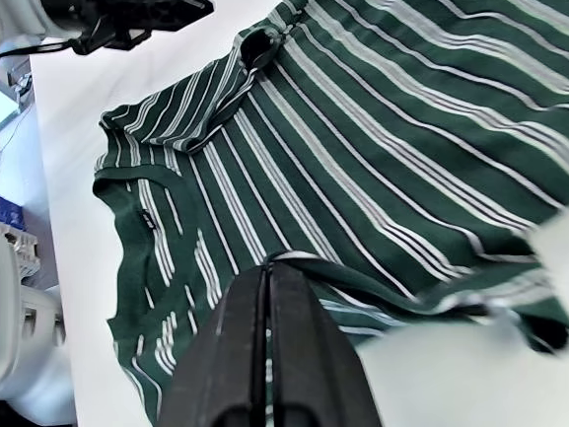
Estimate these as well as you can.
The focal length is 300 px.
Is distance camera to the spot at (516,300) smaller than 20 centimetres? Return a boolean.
true

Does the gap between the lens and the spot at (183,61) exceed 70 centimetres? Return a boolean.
false

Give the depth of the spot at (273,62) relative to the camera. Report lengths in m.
0.276 metres

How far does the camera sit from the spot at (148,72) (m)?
0.377 metres

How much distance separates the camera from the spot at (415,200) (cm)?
16.6 centimetres

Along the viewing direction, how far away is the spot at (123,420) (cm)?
18.7 centimetres

